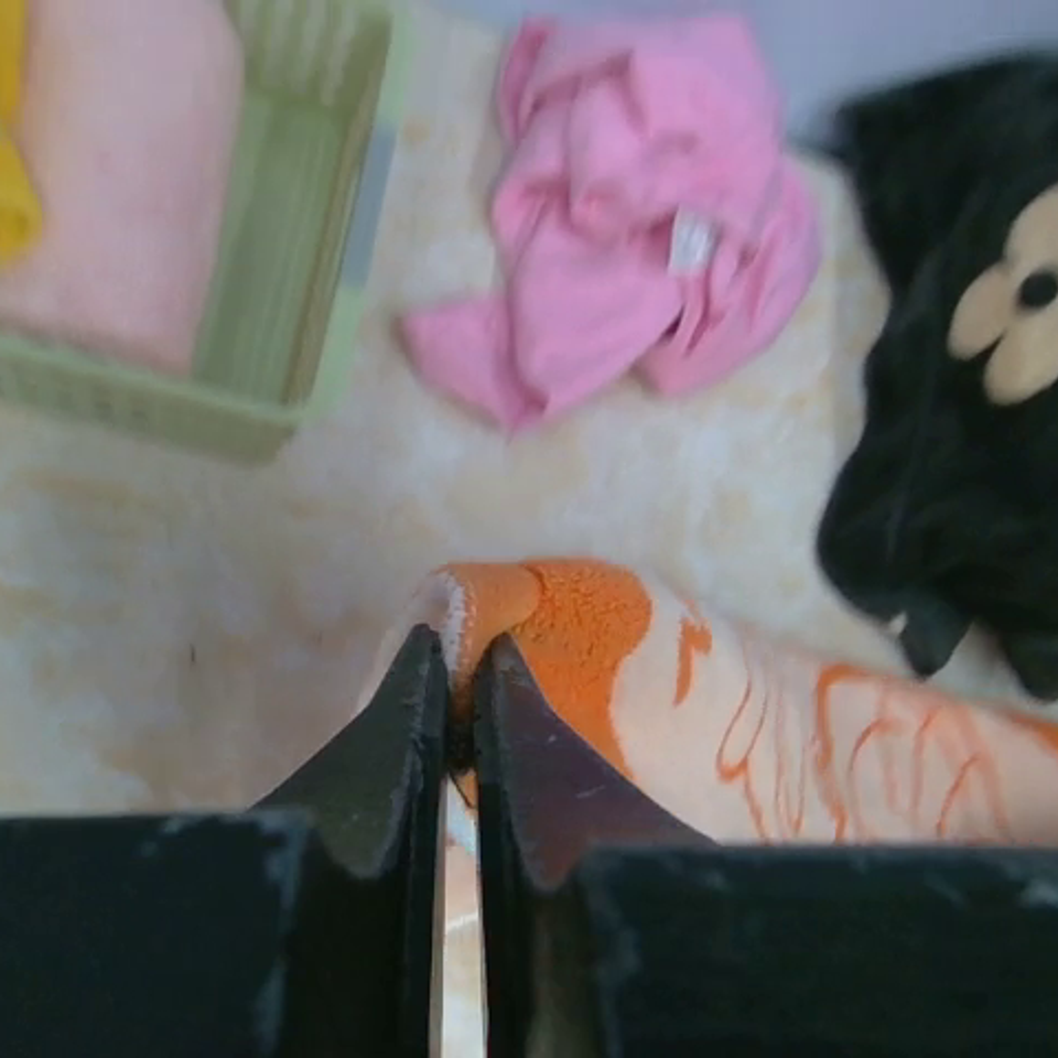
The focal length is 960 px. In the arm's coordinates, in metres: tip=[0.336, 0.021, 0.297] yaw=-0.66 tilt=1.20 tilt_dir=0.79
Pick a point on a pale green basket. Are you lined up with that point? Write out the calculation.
Pale green basket: at (327, 45)
Spot straight below the gripper: (267, 769)
Gap right in the image ≈ -0.002 m
Gap up in the image ≈ 0.327 m
Image right, in the arm's axes = (cos(yaw), sin(yaw)) = (cos(-0.66), sin(-0.66)) = (0.790, -0.613)
Image up, in the arm's axes = (-sin(yaw), cos(yaw)) = (0.613, 0.790)
Move = gap right × image right + gap up × image up = -0.002 × (0.790, -0.613) + 0.327 × (0.613, 0.790) = (0.199, 0.260) m
New position = tip + move = (0.336, 0.021) + (0.199, 0.260) = (0.535, 0.281) m
Length of the move = √(0.199² + 0.260²) = 0.327 m
Lined up (within 0.02 m)? 0.327 ≥ 0.02, so no
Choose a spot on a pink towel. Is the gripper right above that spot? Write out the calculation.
Pink towel: at (651, 199)
Spot straight below the gripper: (267, 769)
Gap right in the image ≈ 0.161 m
Gap up in the image ≈ 0.273 m
Image right, in the arm's axes = (cos(yaw), sin(yaw)) = (cos(-0.66), sin(-0.66)) = (0.790, -0.613)
Image up, in the arm's axes = (-sin(yaw), cos(yaw)) = (0.613, 0.790)
Move = gap right × image right + gap up × image up = 0.161 × (0.790, -0.613) + 0.273 × (0.613, 0.790) = (0.295, 0.117) m
New position = tip + move = (0.336, 0.021) + (0.295, 0.117) = (0.631, 0.138) m
Length of the move = √(0.295² + 0.117²) = 0.317 m
Lined up (within 0.02 m)? 0.317 ≥ 0.02, so no
